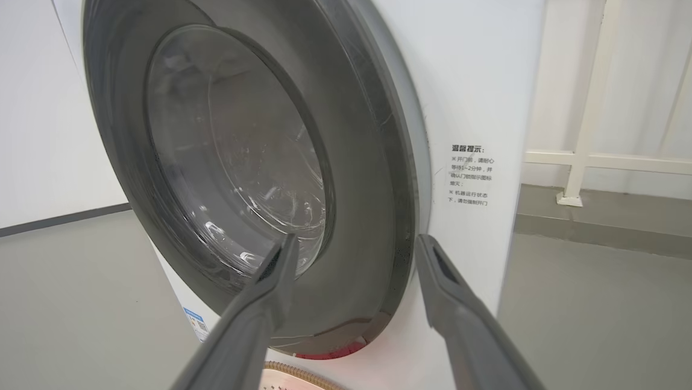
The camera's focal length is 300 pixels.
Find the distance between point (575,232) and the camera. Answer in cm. Roughly 95.2 cm.
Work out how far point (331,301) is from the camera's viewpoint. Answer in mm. Roughly 308 mm.
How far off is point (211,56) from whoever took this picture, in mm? Roughly 329 mm.
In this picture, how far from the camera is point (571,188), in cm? Roughly 101.3 cm.
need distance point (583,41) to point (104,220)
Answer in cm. Roughly 229.4 cm.
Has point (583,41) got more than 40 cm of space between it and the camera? Yep.
